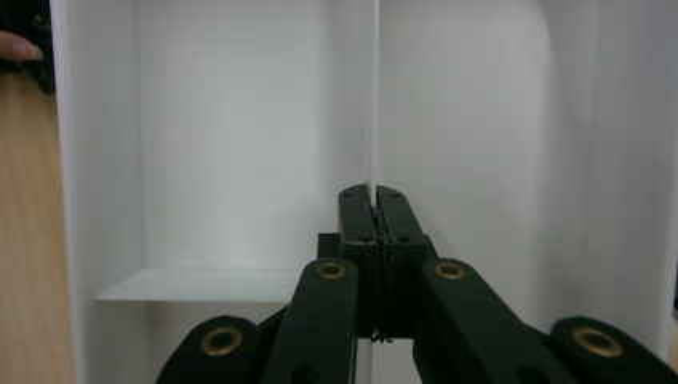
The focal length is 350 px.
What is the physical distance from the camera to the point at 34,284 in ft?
0.99

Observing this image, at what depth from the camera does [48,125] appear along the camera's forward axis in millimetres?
369

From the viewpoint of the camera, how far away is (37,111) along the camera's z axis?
37.3cm

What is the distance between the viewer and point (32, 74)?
0.32m

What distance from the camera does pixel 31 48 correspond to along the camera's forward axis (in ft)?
1.02

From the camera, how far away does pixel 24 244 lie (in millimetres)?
313

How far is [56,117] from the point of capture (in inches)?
14.78

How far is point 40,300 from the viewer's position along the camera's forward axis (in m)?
0.30

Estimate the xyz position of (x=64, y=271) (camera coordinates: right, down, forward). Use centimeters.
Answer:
(-24.7, 7.2, 31.1)

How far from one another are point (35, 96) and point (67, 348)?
0.28 meters

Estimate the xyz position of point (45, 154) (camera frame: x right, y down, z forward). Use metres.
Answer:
(-0.300, -0.038, 0.353)

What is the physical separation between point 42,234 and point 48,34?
0.623ft

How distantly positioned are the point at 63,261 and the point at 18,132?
157 millimetres

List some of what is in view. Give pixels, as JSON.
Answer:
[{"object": "thin white divider", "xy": [373, 96]}, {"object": "shorter cross wall", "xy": [199, 284]}]
